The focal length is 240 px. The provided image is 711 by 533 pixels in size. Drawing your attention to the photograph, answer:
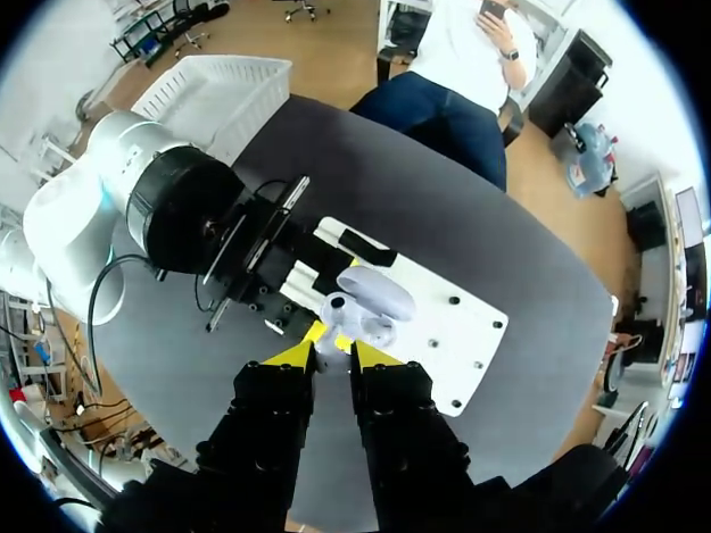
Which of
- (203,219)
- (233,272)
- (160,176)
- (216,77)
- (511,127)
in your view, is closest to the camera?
(160,176)

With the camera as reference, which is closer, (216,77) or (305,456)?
(305,456)

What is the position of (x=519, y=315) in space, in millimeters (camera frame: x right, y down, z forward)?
(251, 77, 301)

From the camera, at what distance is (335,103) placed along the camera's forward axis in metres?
1.220

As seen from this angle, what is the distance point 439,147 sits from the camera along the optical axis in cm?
67.5

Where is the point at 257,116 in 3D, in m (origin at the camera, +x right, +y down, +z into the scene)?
(-0.153, -0.239, 0.307)

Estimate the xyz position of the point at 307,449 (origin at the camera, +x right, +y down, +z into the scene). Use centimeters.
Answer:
(-6.2, 26.0, 26.2)

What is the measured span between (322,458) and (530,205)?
5.152ft

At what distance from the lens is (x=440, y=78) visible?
60.9 centimetres

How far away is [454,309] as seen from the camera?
0.963 feet

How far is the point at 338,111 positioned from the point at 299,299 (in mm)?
310

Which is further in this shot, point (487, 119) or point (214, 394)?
point (487, 119)

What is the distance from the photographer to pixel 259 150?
329 mm

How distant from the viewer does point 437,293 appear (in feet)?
0.970

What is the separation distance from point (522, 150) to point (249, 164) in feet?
5.685

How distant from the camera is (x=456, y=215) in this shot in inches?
12.68

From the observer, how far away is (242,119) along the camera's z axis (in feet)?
0.910

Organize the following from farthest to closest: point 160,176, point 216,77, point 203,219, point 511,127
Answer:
point 511,127 > point 216,77 > point 203,219 > point 160,176

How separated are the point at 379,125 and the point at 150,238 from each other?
36.7 cm

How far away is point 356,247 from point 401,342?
129 mm

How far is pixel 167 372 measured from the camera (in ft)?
0.869

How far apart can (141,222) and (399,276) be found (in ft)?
0.887

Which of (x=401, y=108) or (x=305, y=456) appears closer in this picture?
(x=305, y=456)
